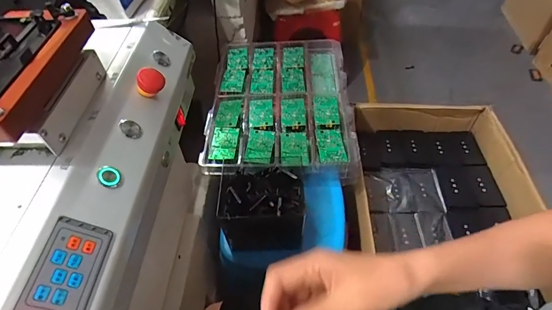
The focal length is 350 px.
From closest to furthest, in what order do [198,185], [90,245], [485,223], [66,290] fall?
[66,290]
[90,245]
[198,185]
[485,223]

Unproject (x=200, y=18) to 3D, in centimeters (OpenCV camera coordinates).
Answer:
(-23.0, -41.5, 105.6)

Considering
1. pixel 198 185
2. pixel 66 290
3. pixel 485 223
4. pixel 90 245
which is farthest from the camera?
pixel 485 223

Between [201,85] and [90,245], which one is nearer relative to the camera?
[90,245]

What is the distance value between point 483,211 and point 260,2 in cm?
104.4

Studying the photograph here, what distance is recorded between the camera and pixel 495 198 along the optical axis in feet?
2.965

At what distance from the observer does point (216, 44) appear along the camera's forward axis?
44.26 inches

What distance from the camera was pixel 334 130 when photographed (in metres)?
0.831

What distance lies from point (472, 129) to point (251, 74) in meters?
0.665

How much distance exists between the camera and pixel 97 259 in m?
0.273

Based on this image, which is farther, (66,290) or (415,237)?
(415,237)

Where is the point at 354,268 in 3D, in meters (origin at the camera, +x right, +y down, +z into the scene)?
(0.066, 0.096, 0.294)

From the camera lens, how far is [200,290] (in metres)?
0.729

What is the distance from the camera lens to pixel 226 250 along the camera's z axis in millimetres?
712

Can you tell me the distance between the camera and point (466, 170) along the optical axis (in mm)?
965

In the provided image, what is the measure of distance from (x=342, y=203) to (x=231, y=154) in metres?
0.280

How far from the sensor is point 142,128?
36.2 centimetres

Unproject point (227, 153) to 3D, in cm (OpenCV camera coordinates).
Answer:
(-11.1, -0.3, 80.0)

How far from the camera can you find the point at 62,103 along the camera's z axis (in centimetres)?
31.4

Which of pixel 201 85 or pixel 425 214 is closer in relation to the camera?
pixel 425 214

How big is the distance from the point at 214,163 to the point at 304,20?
29.16 inches

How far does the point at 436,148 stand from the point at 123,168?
36.52 inches

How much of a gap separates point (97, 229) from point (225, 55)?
787 millimetres
